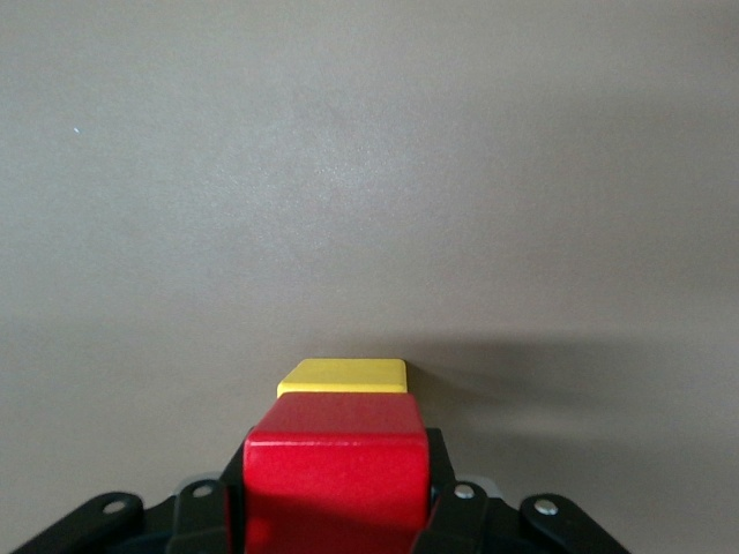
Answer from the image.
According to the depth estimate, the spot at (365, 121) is 21 centimeters from the camera.
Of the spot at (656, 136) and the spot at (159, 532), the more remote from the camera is the spot at (656, 136).
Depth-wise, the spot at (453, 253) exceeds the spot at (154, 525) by 10 centimeters.
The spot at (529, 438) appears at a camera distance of 21 centimeters.
